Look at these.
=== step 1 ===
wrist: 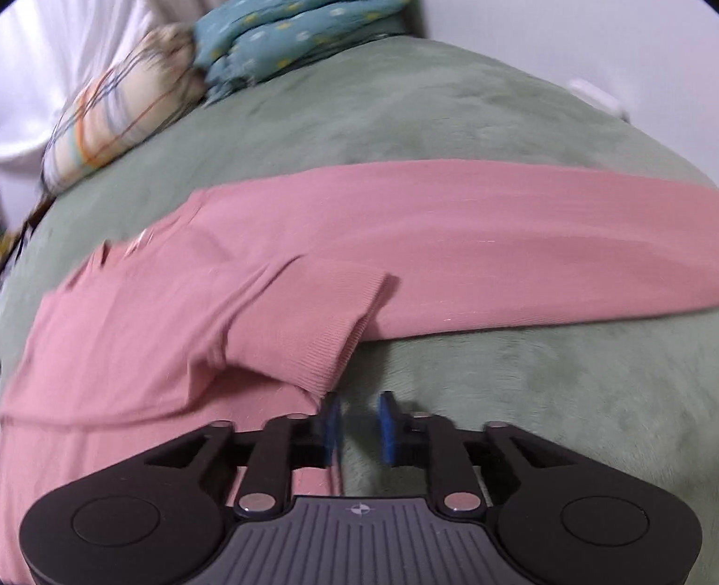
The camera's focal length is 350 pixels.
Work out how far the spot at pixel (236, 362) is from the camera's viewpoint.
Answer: 7.5 in
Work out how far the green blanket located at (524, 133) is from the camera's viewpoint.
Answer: 11.8 in
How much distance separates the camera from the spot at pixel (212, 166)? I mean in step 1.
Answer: 17.7 in
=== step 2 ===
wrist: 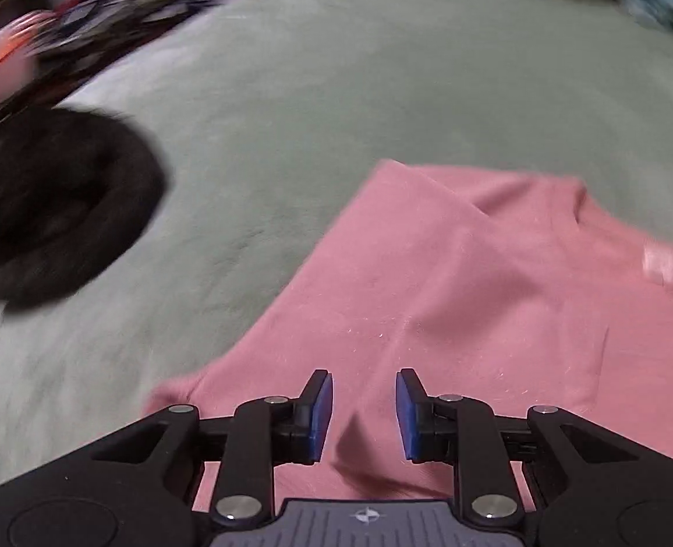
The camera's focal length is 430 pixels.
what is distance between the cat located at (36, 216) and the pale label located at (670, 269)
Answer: 18.0 in
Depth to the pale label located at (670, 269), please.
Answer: 8.8 in
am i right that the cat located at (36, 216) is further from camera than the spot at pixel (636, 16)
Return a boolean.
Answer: false
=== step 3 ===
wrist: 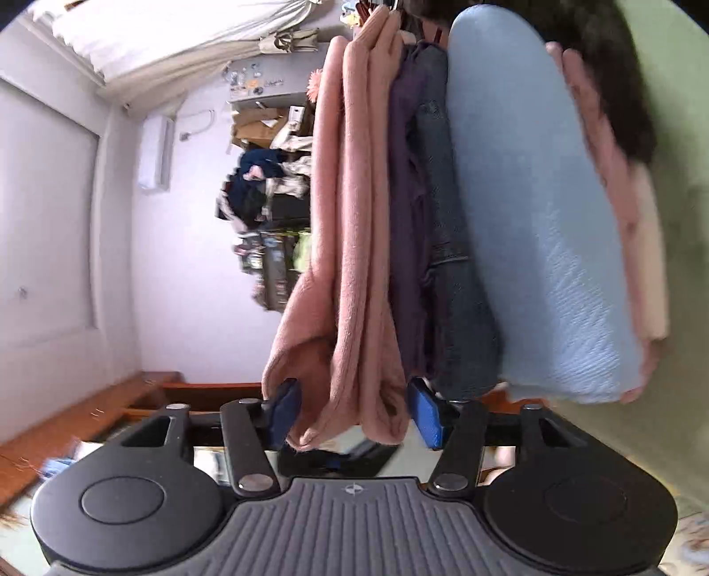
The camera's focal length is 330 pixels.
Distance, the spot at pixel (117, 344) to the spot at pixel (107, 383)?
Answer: 14.1 in
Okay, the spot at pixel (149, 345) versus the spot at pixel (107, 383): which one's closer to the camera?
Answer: the spot at pixel (107, 383)
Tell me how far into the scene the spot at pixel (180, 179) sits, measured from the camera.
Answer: 97.4 in
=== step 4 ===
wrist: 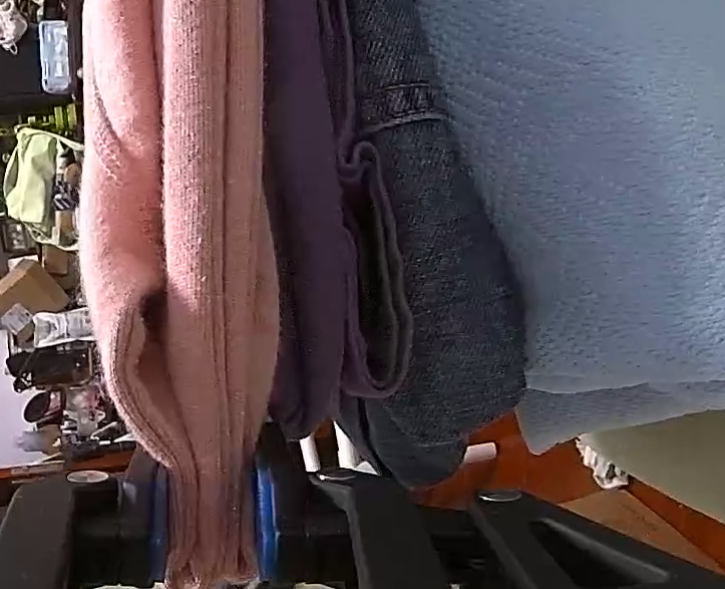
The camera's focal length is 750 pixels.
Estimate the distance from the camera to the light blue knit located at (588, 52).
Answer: 6.6 in
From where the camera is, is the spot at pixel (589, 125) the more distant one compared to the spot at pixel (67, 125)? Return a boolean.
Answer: false
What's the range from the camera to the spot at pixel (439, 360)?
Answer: 7.3 in
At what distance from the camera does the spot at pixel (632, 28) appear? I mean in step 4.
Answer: 6.5 in
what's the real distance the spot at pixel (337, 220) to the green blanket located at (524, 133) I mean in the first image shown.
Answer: 8.5 in
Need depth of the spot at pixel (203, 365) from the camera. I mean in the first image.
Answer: 7.6 in
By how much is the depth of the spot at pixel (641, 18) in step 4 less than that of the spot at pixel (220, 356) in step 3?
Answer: 97.5 in
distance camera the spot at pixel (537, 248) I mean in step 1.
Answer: 7.9 in
